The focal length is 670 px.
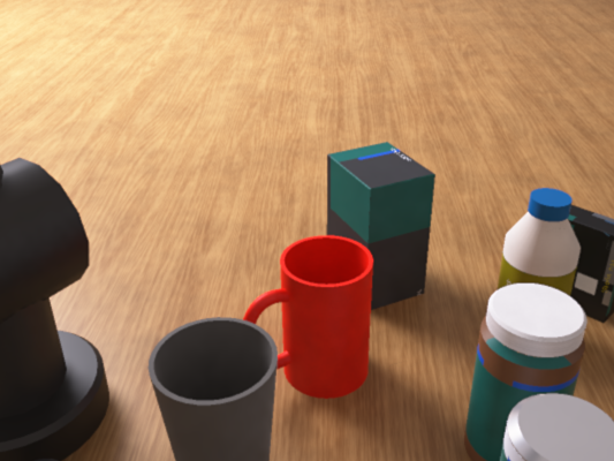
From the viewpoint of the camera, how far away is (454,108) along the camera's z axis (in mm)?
1031

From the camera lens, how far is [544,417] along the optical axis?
0.312m

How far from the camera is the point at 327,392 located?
0.505 m

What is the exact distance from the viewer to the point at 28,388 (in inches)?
17.58

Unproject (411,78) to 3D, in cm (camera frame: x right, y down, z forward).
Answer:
(18.3, -26.5, 115.9)

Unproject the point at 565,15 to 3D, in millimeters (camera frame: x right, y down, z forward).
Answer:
(602, -502, 1546)

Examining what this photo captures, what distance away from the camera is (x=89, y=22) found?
154.0 cm

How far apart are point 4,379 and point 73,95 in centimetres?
77.1

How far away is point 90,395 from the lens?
46.7 cm

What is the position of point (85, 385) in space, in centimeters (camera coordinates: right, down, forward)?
(-15.6, 10.9, 47.3)

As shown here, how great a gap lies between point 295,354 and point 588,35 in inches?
46.89

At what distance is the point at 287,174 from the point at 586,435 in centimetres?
58.0

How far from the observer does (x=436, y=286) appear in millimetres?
630

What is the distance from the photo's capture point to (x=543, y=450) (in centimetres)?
29.6

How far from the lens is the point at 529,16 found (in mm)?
1541
